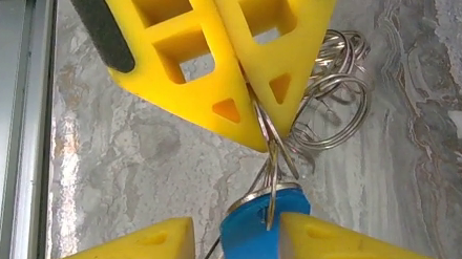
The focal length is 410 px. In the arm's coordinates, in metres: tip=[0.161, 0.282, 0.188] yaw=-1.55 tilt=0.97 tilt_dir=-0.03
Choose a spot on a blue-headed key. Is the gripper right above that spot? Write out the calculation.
Blue-headed key: pixel (253, 253)
Where the gripper would land: (236, 239)
Gap right in the image ≈ 0.004 m
Gap up in the image ≈ -0.003 m
Image right, in the arm's axes = (cos(yaw), sin(yaw)) = (cos(-1.55), sin(-1.55)) = (0.021, -1.000)
Image up, in the arm's axes = (-sin(yaw), cos(yaw)) = (1.000, 0.021)
Move = gap right × image right + gap up × image up = 0.004 × (0.021, -1.000) + (-0.003) × (1.000, 0.021) = (-0.003, -0.004) m
Target = tip + move = (0.161, 0.282) + (-0.003, -0.004) = (0.158, 0.278) m
Distance to move = √((-0.003)² + (-0.004)²) = 0.005 m
Lined up (within 0.02 m)? 0.005 < 0.02, so yes
